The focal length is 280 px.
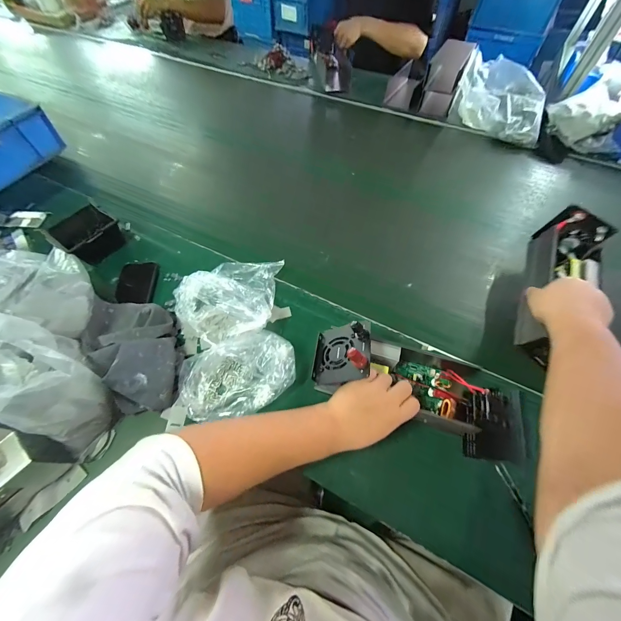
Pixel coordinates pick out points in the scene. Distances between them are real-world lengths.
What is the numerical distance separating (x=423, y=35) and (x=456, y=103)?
42.8cm

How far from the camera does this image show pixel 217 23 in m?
1.488

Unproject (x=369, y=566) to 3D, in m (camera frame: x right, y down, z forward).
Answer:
(0.090, 0.393, 0.429)

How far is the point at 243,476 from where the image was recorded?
1.089 ft

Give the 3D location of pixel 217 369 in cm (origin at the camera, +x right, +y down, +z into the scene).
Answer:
(-16.3, 10.3, 48.9)

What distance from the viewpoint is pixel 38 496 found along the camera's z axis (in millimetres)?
395

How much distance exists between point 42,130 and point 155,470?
1.038m

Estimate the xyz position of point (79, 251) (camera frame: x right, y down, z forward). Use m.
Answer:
(-0.485, -0.124, 0.587)

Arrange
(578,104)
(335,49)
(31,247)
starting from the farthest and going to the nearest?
1. (335,49)
2. (578,104)
3. (31,247)

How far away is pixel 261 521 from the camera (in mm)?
470

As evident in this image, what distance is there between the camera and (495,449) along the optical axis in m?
0.438

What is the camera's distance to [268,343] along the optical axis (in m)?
0.472

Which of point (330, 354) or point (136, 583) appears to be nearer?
point (136, 583)

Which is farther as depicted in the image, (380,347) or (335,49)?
(335,49)

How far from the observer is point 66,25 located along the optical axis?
1.435 m

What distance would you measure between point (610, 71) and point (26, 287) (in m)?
1.707

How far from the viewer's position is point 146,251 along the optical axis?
660 millimetres

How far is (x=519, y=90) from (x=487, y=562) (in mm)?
1211

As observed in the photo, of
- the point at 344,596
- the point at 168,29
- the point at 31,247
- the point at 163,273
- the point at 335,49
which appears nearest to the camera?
the point at 344,596

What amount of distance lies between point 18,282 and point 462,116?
4.100 feet

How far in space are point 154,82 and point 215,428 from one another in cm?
135.0

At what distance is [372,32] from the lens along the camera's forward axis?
1069 mm

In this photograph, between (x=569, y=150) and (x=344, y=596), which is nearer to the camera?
(x=344, y=596)
